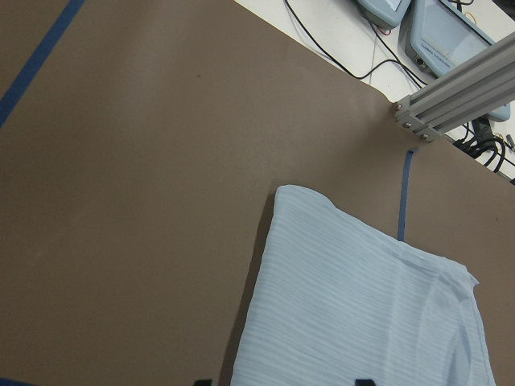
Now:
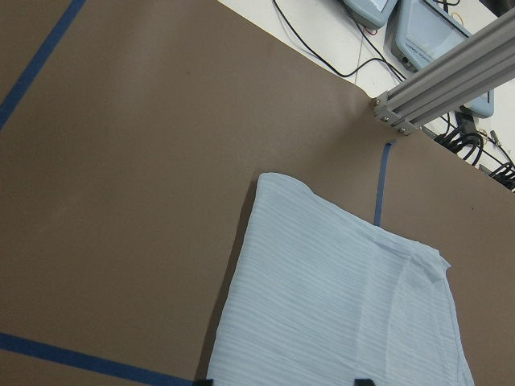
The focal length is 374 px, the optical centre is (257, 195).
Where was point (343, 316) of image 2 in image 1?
[369, 342]
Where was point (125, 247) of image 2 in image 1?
[132, 273]
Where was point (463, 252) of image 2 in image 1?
[489, 267]
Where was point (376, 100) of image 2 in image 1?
[397, 105]
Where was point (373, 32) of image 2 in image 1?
[387, 32]
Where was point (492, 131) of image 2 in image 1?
[507, 135]
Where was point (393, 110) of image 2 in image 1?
[416, 116]
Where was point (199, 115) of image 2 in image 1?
[211, 122]
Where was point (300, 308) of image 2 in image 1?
[324, 335]
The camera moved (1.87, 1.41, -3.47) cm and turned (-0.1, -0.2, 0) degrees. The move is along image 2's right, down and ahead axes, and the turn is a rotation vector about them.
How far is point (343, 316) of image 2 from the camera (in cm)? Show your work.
Match in image 1: (369, 342)
Lens distortion: small
With the camera's turn undone = (369, 342) rotated by (0.1, 0.2, 0) degrees = (370, 341)
Shift in x = 370 - 343 = 27 px
Pixels from centre = 370 - 257 = 113 px
Depth = (focal length * move right - pixels from centre * move ahead) / shift = (374 * 1.87 - 113 * (-3.47)) / 27 = (699.38 - (-392.11)) / 27 = 1091.49 / 27 = 40.4 cm
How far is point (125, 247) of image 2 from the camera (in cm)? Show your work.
Match in image 1: (132, 273)
Lens distortion: small
With the camera's turn undone = (132, 273) rotated by (0.1, 0.2, 0) degrees = (133, 272)
Shift in y = 272 - 247 = 25 px
Pixels from centre = 272 - 195 = 77 px
Depth = (focal length * move down - pixels from centre * move ahead) / shift = (374 * 1.41 - 77 * (-3.47)) / 25 = (527.34 - (-267.19)) / 25 = 794.53 / 25 = 31.8 cm
